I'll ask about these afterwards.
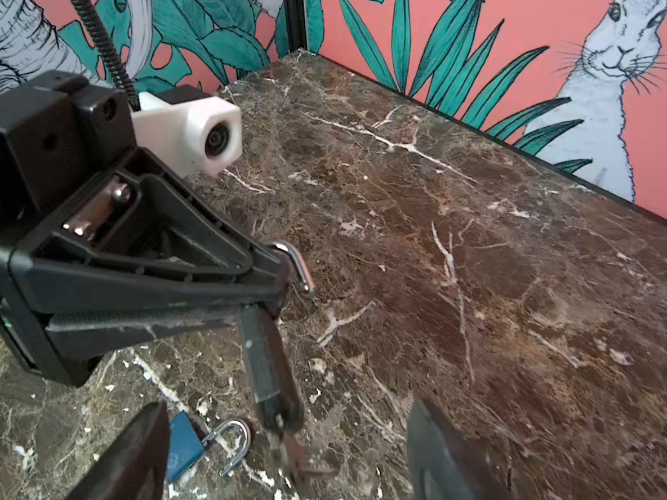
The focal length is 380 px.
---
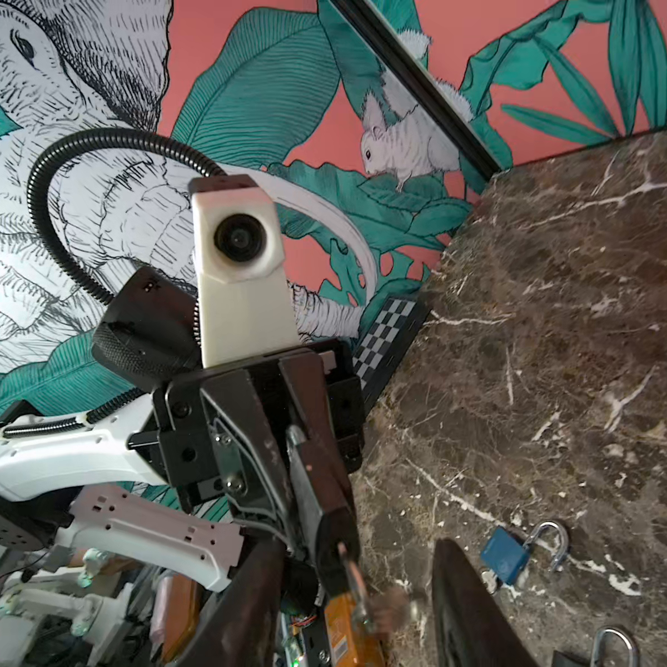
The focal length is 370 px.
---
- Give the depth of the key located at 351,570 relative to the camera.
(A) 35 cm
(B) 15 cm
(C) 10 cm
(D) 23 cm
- (C)
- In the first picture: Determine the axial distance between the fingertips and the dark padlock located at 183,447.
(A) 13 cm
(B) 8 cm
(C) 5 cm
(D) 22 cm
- (A)
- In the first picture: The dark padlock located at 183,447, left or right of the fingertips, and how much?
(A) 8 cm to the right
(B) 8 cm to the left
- (B)
